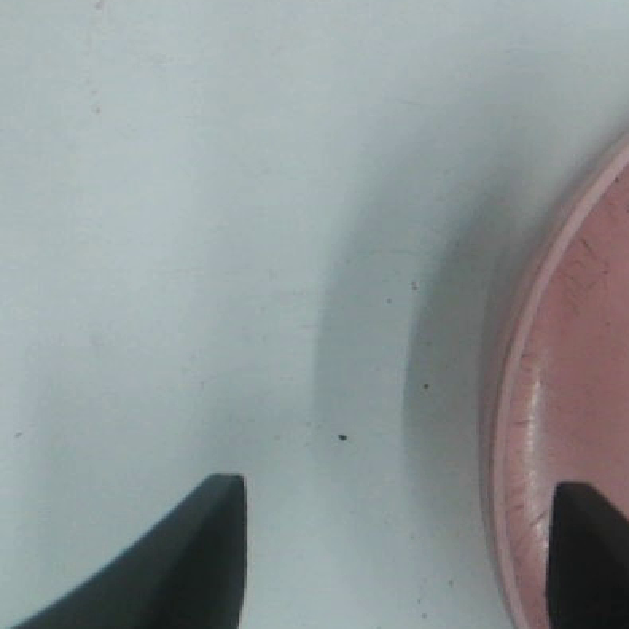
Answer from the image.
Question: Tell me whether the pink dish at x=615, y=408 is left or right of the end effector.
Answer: right

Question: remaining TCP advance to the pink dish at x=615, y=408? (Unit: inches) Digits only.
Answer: 3.1

